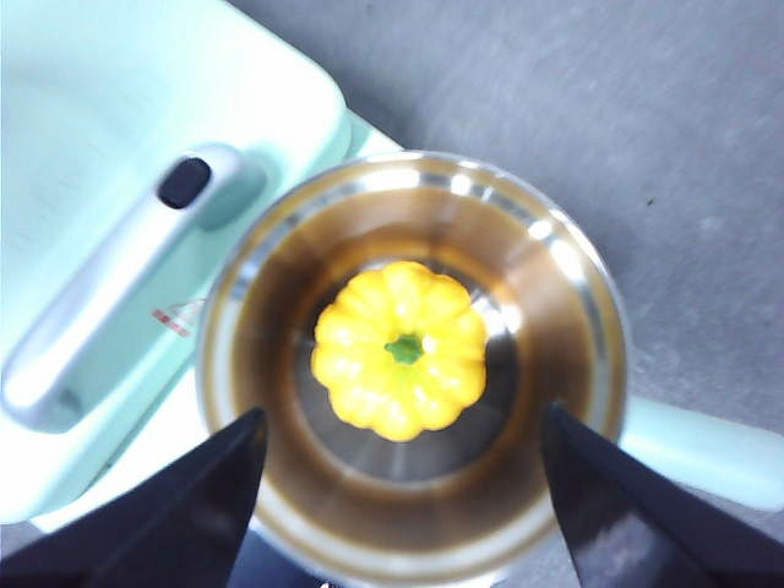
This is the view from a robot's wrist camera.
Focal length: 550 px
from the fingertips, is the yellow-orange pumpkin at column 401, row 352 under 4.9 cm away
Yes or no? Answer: no
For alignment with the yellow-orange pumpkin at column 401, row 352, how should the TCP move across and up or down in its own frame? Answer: 0.1 cm left, 3.5 cm down
